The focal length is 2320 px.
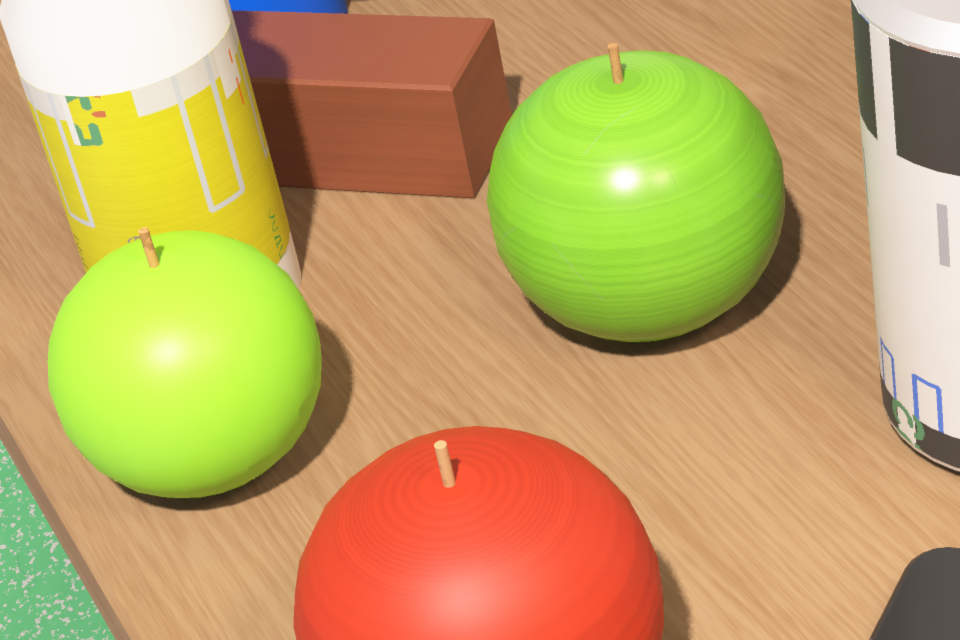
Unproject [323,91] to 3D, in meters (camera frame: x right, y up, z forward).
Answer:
(-0.044, 0.064, 0.648)

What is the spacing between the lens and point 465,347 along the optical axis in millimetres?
604

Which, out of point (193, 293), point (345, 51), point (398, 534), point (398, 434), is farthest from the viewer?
point (345, 51)

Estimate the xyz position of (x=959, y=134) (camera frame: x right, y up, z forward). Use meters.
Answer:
(0.097, 0.038, 0.472)

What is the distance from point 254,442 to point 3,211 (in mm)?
181

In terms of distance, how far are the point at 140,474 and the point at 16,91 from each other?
23.7cm

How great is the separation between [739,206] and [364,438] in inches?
4.35

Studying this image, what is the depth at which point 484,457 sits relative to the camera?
0.463 metres

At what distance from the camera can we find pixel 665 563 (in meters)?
0.530

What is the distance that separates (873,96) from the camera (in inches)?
19.17

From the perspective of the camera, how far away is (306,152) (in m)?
0.664

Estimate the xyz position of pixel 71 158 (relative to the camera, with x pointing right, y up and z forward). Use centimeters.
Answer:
(-10.3, 4.1, 58.6)

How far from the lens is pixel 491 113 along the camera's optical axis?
2.175 ft

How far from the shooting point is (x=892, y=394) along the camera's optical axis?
539 millimetres

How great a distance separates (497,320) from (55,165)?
4.77 inches

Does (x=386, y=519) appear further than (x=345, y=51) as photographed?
No

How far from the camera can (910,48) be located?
0.467 meters

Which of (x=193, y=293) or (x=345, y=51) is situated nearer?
(x=193, y=293)

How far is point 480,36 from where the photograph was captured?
652 millimetres

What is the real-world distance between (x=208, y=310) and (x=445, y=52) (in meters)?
0.141

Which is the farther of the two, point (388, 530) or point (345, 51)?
point (345, 51)

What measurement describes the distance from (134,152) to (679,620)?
0.595 feet

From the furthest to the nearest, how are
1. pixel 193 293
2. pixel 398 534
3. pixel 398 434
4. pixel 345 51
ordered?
pixel 345 51, pixel 398 434, pixel 193 293, pixel 398 534
